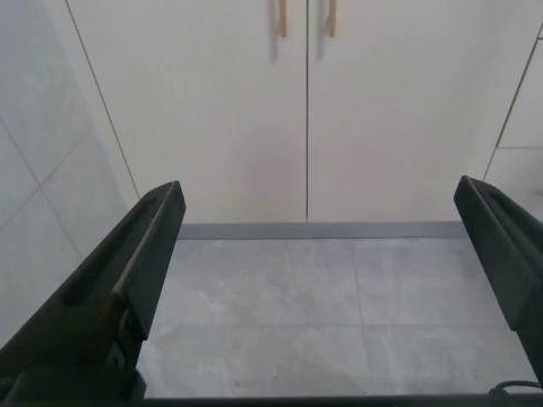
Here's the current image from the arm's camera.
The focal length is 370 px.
1. Determine whether the grey tiled floor @ [307, 305] or the surface at [153, 74] is closer to the camera.
The surface at [153, 74], by the look of it.
2. Could you estimate how far the surface at [129, 150] is from the camera?
Estimated at 82.3 centimeters.
3. Out of the surface at [225, 250] and the surface at [427, 308], which one is the farther away?
The surface at [225, 250] is further away.
4. Could you work out the distance between the surface at [427, 308] and the grey tiled floor @ [307, 305]?
They're about 28.3 centimeters apart.
5. How far off is the surface at [301, 174] from whoever took this picture?
That's 84.8 centimeters.
6. Work out how far the surface at [324, 50] is from the camera's viewpoint.
Maybe 66.4 centimeters.
